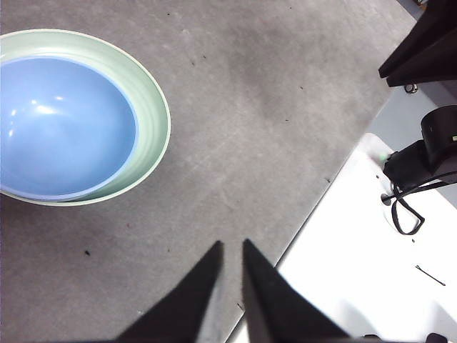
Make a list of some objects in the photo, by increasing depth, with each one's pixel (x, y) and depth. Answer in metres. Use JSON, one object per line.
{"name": "blue bowl", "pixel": [67, 131], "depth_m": 0.309}
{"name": "light green bowl", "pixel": [149, 103], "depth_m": 0.325}

